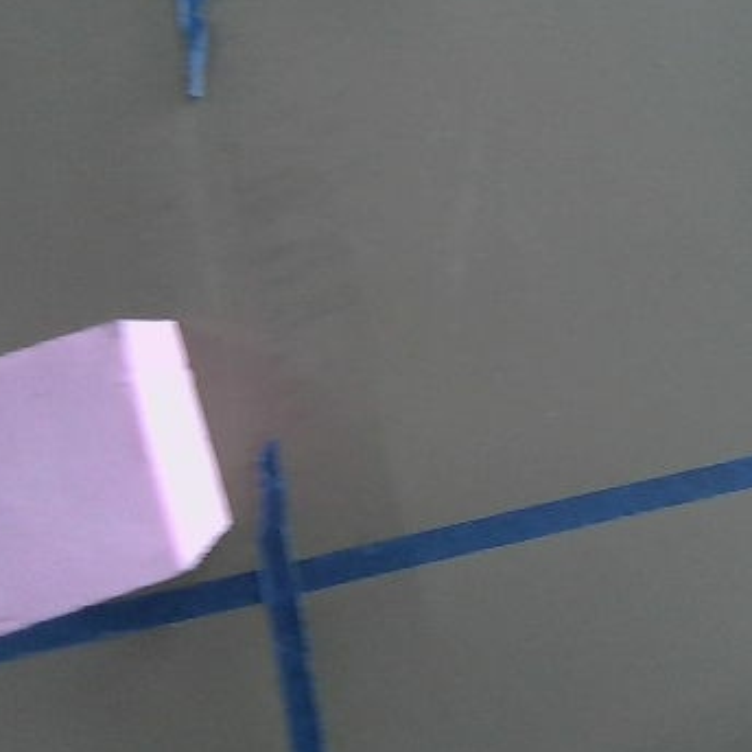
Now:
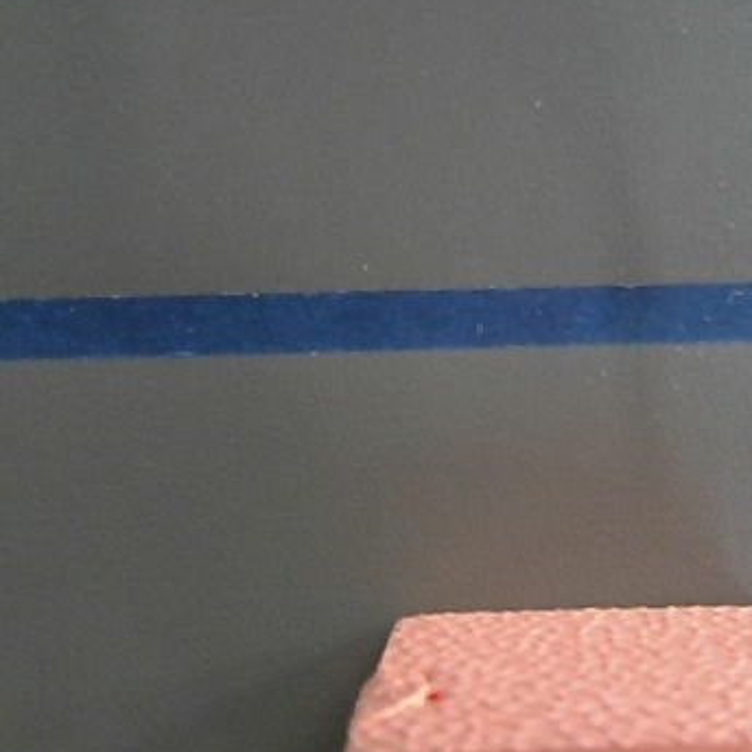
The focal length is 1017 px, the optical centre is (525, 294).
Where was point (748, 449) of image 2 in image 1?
out of view
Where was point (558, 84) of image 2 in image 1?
out of view
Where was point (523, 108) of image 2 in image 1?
out of view
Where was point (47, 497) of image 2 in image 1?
out of view
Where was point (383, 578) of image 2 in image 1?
out of view
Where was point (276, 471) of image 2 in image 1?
out of view
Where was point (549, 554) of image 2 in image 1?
out of view
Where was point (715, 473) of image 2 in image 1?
out of view
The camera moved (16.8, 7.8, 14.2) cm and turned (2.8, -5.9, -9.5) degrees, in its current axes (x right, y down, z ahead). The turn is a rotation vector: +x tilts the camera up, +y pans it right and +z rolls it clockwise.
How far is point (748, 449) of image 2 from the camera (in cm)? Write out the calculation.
Same point in image 1: out of view, so can't triangulate
Depth: about 16.6 cm
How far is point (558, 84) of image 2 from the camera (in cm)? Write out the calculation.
Same point in image 1: out of view, so can't triangulate
Depth: about 16.8 cm
